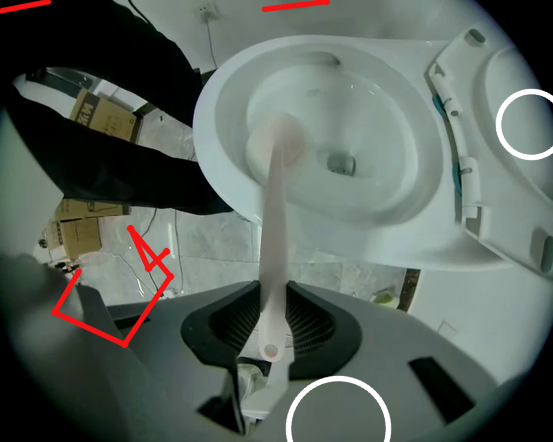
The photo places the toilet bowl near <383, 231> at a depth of 12 centimeters.
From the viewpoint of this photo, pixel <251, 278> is 57 centimeters away.
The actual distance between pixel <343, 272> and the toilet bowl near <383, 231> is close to 47 centimeters.
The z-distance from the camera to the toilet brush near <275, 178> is 14 centimeters.
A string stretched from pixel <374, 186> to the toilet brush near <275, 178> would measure 22 centimeters.
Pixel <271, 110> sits 21 centimeters from the camera.
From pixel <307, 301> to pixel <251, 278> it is 56 centimeters.
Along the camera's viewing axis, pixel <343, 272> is 51 centimeters out.
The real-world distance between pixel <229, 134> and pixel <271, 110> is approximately 11 centimeters.
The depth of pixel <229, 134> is 18 centimeters.
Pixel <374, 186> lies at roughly 23 centimeters from the camera.
